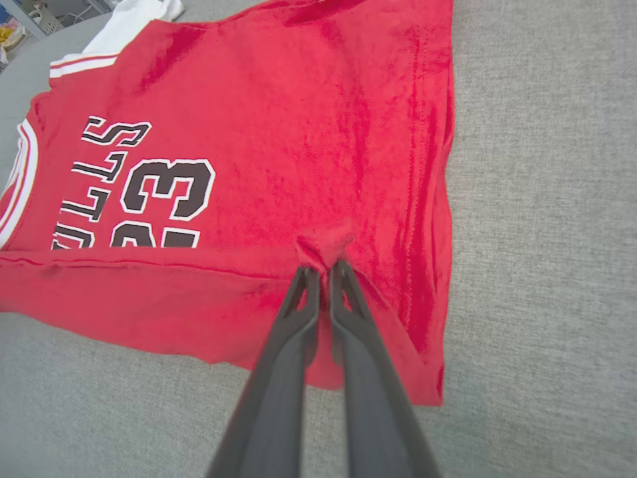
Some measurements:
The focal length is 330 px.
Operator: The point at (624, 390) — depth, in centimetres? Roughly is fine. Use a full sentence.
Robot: Relative to the camera, the point at (624, 390) sits at a depth of 12 cm.
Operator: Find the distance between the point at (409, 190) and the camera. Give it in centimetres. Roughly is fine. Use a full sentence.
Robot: From the viewpoint of this photo, the point at (409, 190) is 16 cm away.
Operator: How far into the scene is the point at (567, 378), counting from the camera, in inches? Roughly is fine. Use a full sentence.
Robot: Seen from the camera, the point at (567, 378) lies at a depth of 5 in.
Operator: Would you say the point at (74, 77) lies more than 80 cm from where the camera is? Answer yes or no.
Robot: No
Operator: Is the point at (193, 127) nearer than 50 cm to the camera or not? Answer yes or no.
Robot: Yes
